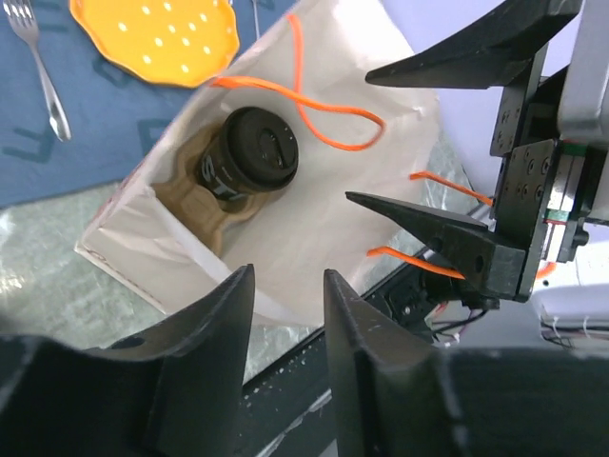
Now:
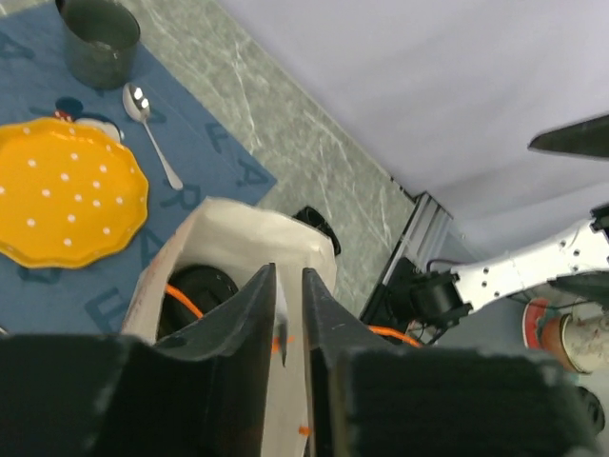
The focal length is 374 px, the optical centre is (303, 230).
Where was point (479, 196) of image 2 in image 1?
hidden
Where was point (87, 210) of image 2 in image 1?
[174, 43]
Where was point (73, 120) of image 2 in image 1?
out of view
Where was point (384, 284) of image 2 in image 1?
[425, 256]
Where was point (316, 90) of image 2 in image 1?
hidden
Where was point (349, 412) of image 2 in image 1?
on the gripper
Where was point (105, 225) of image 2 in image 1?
[185, 63]
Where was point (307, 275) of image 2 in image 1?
on the gripper
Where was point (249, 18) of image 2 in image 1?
out of view
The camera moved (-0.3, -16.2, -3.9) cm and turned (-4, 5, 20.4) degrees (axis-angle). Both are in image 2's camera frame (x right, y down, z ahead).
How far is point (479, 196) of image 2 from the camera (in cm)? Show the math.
Same point in image 1: hidden, so can't triangulate
Estimated depth ≈ 77.3 cm
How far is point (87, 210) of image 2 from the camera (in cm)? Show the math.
Same point in image 1: (174, 43)
Lens distortion: small
Without the rotation = (174, 43) rotated by (4, -5, -20.4) degrees = (64, 69)
Shift in y = 69 − 210 = -141 px
Pixels from centre = 69 − 230 = -161 px
Depth = (focal length × move down − pixels from centre × move ahead) ÷ shift = (374 × (-16.2) − (-161) × (-3.9)) ÷ (-141) = (-6058.8 − 627.9) ÷ (-141) = -6686.7 ÷ (-141) = 47.4 cm
